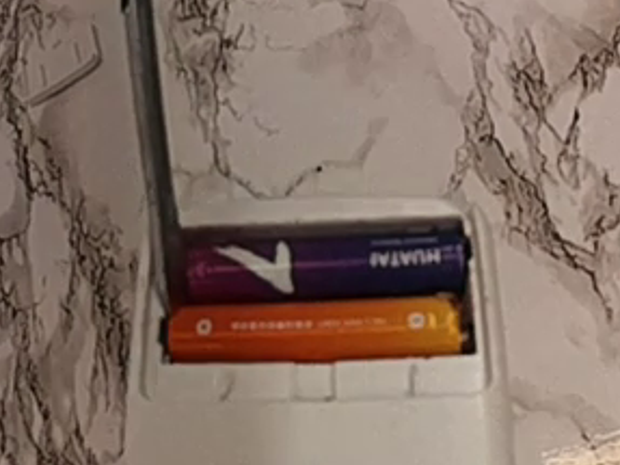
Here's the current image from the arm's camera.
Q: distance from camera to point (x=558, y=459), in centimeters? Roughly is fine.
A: Roughly 23 cm.
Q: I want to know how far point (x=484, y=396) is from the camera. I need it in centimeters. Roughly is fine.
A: Roughly 9 cm.
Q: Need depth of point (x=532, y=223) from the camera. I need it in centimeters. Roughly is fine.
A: Roughly 26 cm.
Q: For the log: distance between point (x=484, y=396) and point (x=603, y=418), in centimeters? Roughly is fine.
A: Roughly 16 cm.
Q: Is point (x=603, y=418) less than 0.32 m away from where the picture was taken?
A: Yes.
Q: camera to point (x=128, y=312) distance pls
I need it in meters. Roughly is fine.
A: Roughly 0.30 m.
